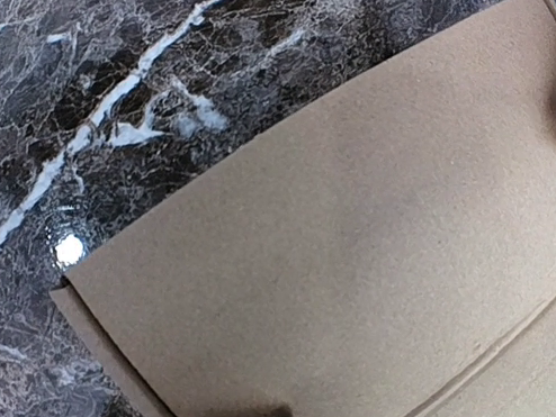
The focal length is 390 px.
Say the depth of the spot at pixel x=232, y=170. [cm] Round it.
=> 9 centimetres
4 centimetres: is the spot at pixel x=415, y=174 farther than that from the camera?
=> yes
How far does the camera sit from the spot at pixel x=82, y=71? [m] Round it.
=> 0.13 metres
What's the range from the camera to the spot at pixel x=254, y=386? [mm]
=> 88 millimetres
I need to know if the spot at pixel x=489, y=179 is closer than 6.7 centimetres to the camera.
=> no
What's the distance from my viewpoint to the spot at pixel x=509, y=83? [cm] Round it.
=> 10 centimetres
